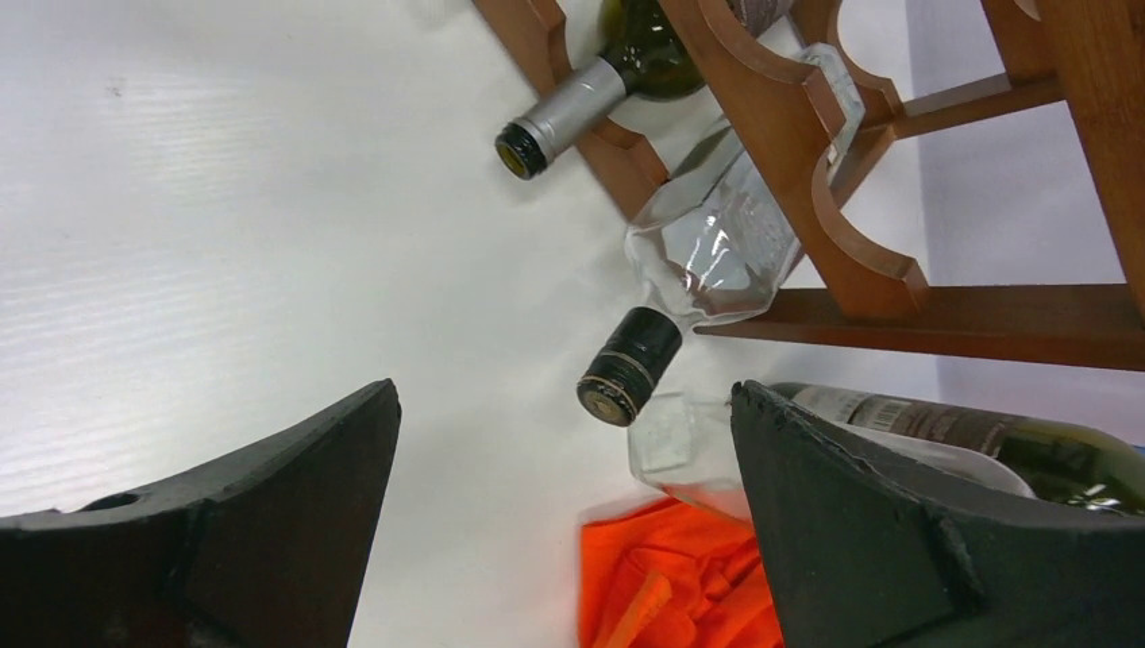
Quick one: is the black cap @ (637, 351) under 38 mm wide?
Yes
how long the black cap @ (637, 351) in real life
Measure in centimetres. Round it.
I'd put the black cap @ (637, 351) at 5 cm.
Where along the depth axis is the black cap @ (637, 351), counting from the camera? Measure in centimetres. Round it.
Close to 25 cm.
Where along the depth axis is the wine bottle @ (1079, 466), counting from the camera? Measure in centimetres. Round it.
Its depth is about 26 cm.
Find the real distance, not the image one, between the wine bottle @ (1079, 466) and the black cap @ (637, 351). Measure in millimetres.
204 mm or so.
